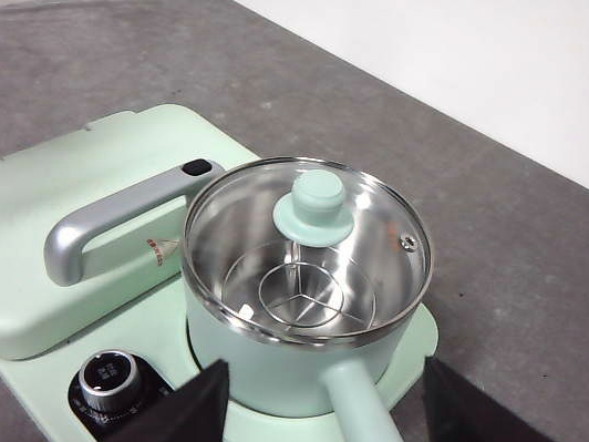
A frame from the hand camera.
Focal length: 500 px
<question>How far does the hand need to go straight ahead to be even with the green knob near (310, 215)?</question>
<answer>0.169 meters.</answer>
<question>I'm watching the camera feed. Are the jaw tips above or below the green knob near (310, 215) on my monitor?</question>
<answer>Below.</answer>
